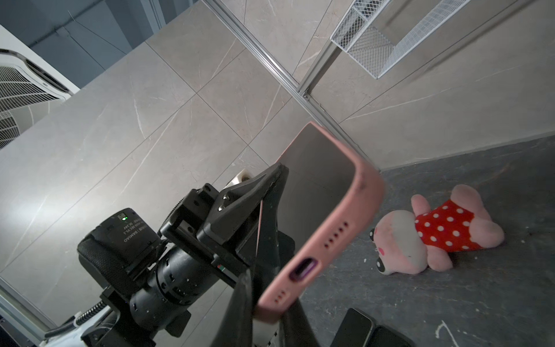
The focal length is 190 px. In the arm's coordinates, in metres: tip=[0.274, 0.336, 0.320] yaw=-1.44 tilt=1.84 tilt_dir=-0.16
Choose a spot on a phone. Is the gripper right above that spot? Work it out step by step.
Phone: pixel (357, 326)
Going straight down, the gripper lands: below the picture
Error right in the picture ≈ -0.055 m
Error up in the picture ≈ 0.275 m
Picture right, in the arm's axes = (cos(yaw), sin(yaw)) = (cos(-1.44), sin(-1.44)) = (0.130, -0.991)
Picture up, in the arm's axes = (-sin(yaw), cos(yaw)) = (0.991, 0.130)
Move = error right × picture right + error up × picture up = -0.055 × (0.130, -0.991) + 0.275 × (0.991, 0.130) = (0.265, 0.090) m
New position = tip + move = (0.274, 0.336) + (0.265, 0.090) = (0.539, 0.426) m
Length of the move = √(0.265² + 0.090²) = 0.280 m
Lined up (within 0.02 m)? 0.280 ≥ 0.02, so no
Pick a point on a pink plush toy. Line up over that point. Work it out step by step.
Pink plush toy: pixel (415, 241)
Going straight down, the gripper lands: below the picture
Error right in the picture ≈ 0.129 m
Error up in the picture ≈ 0.251 m
Picture right, in the arm's axes = (cos(yaw), sin(yaw)) = (cos(-1.44), sin(-1.44)) = (0.130, -0.991)
Picture up, in the arm's axes = (-sin(yaw), cos(yaw)) = (0.991, 0.130)
Move = error right × picture right + error up × picture up = 0.129 × (0.130, -0.991) + 0.251 × (0.991, 0.130) = (0.266, -0.095) m
New position = tip + move = (0.274, 0.336) + (0.266, -0.095) = (0.540, 0.241) m
Length of the move = √(0.266² + (-0.095)²) = 0.282 m
Lined up already (within 0.02 m)? 0.282 ≥ 0.02, so no
